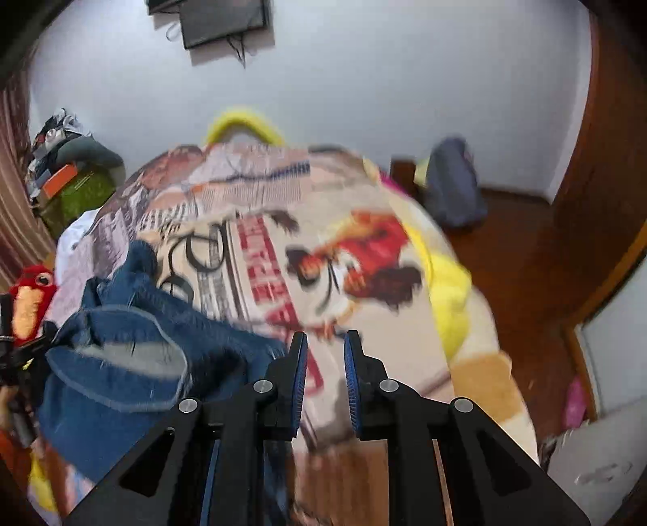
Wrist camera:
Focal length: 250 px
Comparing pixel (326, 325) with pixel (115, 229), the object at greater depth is pixel (115, 229).
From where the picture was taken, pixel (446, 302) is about 26.1 centimetres away.
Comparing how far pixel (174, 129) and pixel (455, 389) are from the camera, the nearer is pixel (455, 389).
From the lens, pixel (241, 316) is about 23.7 centimetres away.
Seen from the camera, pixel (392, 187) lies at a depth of 50.4 centimetres.
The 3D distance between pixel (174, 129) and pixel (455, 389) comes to 154.6 centimetres.
